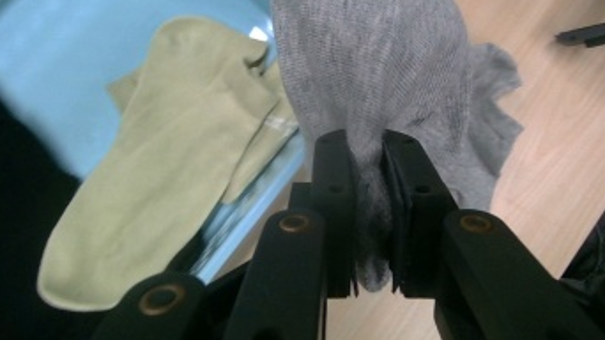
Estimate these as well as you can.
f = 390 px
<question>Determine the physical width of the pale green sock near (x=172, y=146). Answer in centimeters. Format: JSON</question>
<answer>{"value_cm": 7.3}</answer>
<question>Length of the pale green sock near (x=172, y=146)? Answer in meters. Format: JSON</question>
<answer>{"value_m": 0.183}</answer>
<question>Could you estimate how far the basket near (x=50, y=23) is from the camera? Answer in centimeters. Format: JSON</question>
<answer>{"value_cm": 23.8}</answer>
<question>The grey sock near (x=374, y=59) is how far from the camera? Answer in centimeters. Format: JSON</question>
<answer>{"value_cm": 11.6}</answer>
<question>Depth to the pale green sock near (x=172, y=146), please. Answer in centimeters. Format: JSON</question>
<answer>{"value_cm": 23.8}</answer>
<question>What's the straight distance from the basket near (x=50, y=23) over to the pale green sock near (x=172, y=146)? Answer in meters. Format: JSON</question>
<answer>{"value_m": 0.108}</answer>
